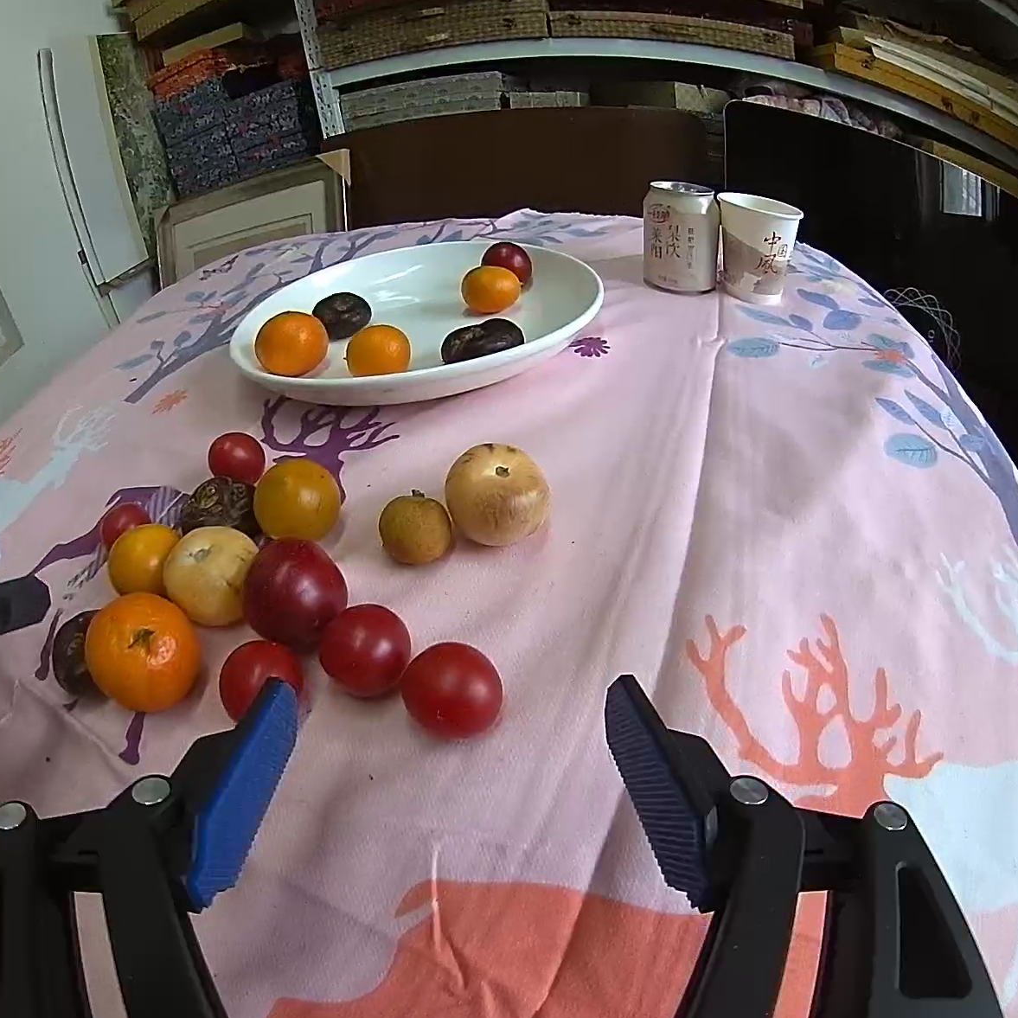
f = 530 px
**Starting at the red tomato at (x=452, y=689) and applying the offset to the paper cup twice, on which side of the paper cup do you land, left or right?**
right

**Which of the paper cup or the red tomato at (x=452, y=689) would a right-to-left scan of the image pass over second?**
the red tomato

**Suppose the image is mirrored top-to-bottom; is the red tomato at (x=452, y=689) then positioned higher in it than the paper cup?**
yes

